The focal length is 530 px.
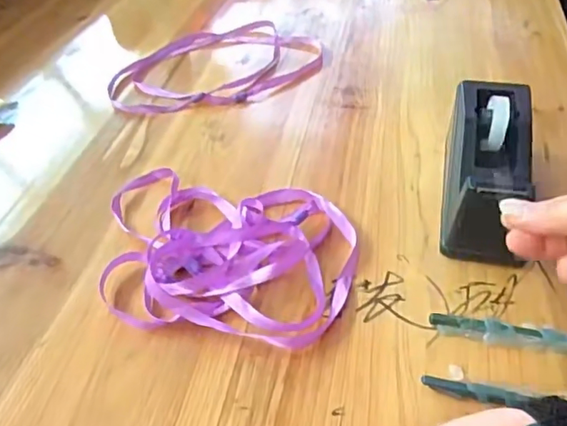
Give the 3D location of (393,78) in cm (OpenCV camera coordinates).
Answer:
(12.3, -15.0, 59.5)

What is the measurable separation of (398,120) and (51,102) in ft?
1.228

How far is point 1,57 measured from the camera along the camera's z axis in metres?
0.714

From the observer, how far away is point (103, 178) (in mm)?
488

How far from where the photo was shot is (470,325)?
13.68 inches

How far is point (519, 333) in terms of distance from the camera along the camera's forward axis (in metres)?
0.342

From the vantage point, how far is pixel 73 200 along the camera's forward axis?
0.471 meters

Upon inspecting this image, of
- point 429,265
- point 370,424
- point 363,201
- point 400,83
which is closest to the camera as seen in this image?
point 370,424

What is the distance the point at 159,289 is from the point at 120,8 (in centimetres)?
58.4

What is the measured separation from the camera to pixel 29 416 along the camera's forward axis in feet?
1.082

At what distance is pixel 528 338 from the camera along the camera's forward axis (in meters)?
0.341

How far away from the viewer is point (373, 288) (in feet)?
1.256

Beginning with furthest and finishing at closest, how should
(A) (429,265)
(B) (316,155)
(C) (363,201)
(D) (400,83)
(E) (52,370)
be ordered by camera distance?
(D) (400,83) → (B) (316,155) → (C) (363,201) → (A) (429,265) → (E) (52,370)

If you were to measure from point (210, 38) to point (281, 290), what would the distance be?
419 millimetres

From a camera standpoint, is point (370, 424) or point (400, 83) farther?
point (400, 83)

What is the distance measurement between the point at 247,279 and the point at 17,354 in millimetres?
163

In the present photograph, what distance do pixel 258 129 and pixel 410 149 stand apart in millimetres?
152

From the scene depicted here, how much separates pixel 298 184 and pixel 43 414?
0.261 metres

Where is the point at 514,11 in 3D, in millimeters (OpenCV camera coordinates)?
(306, -266, 708)

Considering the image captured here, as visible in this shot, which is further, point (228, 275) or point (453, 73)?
point (453, 73)

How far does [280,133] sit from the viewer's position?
0.535 m

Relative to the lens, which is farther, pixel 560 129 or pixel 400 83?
pixel 400 83

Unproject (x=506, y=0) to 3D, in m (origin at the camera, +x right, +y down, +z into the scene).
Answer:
(0.306, -0.291, 0.732)
